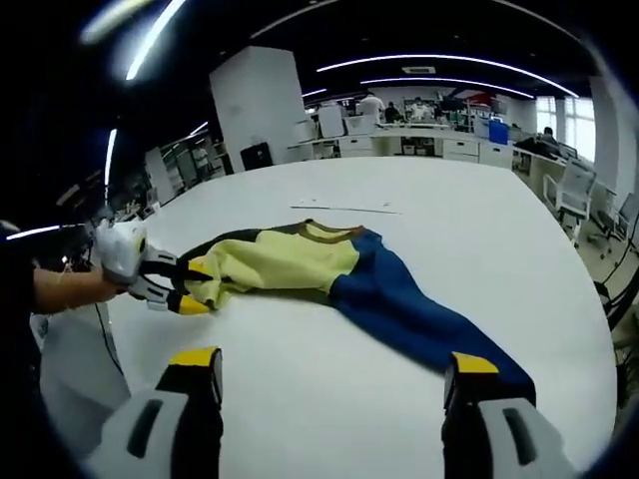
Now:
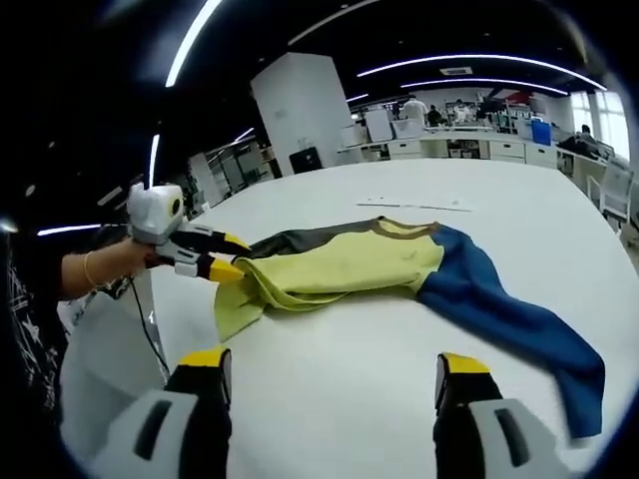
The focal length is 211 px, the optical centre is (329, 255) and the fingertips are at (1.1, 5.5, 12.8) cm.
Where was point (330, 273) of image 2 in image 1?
[253, 275]
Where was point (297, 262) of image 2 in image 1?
[226, 264]
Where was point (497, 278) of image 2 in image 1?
[411, 282]
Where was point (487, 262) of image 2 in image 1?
[399, 268]
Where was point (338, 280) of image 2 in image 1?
[259, 281]
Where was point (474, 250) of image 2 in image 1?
[387, 256]
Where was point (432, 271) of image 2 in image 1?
[342, 275]
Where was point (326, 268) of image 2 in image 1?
[250, 270]
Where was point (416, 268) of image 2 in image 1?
[329, 271]
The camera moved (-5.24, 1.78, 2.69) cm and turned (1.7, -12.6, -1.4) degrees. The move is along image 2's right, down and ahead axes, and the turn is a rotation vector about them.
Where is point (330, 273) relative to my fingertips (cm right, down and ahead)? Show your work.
In image 1: (253, 275)
Lens distortion: too large to triangulate
Depth ≈ 29.9 cm
Right of the camera = (x − centre x) × depth / focal length = (330 − 329) × 29.9 / 211 = 0.1 cm
Down from the camera = (y − centre y) × depth / focal length = (273 − 255) × 29.9 / 211 = 2.6 cm
From the fingertips = (right, down, depth) − fingertips = (0.1, 2.6, 29.9) − (1.1, 5.5, 12.8) = (-1.0, -2.9, 17.1) cm
Would closing now pinch that exact spot? no
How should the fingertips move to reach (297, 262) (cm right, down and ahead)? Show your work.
In image 1: (226, 264)
Lens distortion: too large to triangulate
Depth ≈ 33.7 cm
Right of the camera = (x − centre x) × depth / focal length = (297 − 329) × 33.7 / 211 = -5.1 cm
Down from the camera = (y − centre y) × depth / focal length = (262 − 255) × 33.7 / 211 = 1.1 cm
From the fingertips = (right, down, depth) − fingertips = (-5.1, 1.1, 33.7) − (1.1, 5.5, 12.8) = (-6.2, -4.4, 20.9) cm
Would closing now pinch that exact spot? no
